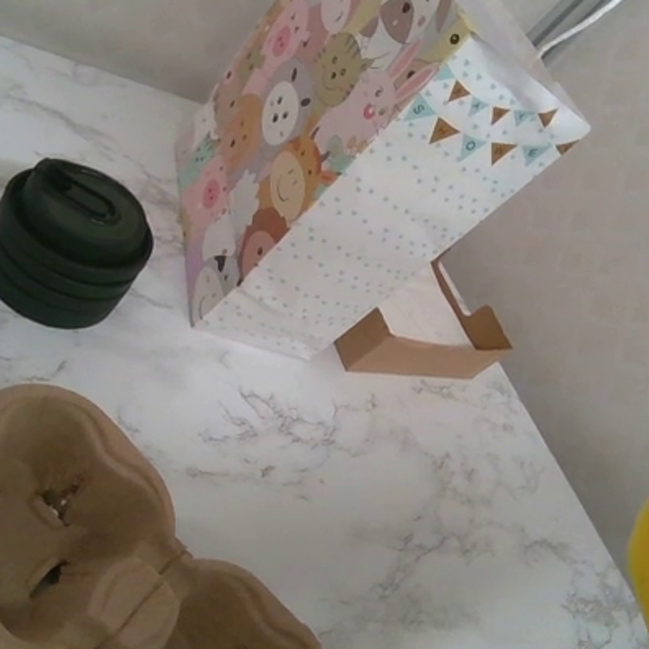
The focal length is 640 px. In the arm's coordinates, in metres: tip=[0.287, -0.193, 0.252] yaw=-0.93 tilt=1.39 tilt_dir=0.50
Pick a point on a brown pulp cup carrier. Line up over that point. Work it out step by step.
Brown pulp cup carrier: at (97, 599)
Where the gripper would land: below the image
Error right in the image ≈ 0.035 m
Error up in the image ≈ 0.061 m
Image right, in the arm's axes = (cos(yaw), sin(yaw)) = (cos(-0.93), sin(-0.93)) = (0.598, -0.802)
Image up, in the arm's axes = (-sin(yaw), cos(yaw)) = (0.802, 0.598)
Move = error right × image right + error up × image up = 0.035 × (0.598, -0.802) + 0.061 × (0.802, 0.598) = (0.070, 0.008) m
Target = tip + move = (0.287, -0.193) + (0.070, 0.008) = (0.357, -0.185) m
Distance to move = √(0.070² + 0.008²) = 0.070 m
Lined up before the move (within 0.02 m)? 0.070 ≥ 0.02, so no
